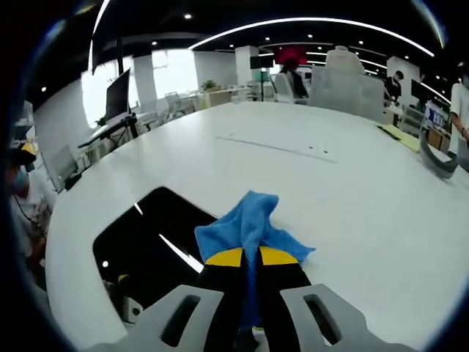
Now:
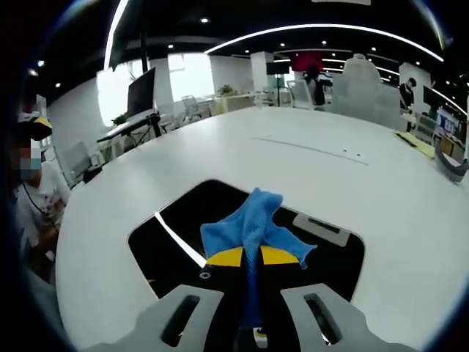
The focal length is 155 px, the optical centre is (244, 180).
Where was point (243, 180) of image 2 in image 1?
[195, 187]
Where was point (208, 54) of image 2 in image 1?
[192, 50]
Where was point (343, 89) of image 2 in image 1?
[324, 82]
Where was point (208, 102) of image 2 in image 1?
[192, 98]
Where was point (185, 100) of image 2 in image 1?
[168, 97]
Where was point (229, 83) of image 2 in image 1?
[212, 79]
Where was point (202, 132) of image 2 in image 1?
[174, 133]
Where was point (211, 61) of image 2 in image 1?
[195, 56]
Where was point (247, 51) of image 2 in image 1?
[231, 46]
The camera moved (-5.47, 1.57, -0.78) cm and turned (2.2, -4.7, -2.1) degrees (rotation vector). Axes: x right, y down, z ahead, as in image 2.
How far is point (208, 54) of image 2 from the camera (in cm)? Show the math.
In image 1: (192, 50)
Lens distortion: too large to triangulate
Depth ≈ 404.8 cm
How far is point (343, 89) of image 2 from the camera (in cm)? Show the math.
In image 1: (324, 82)
Lens distortion: too large to triangulate
Depth ≈ 65.5 cm
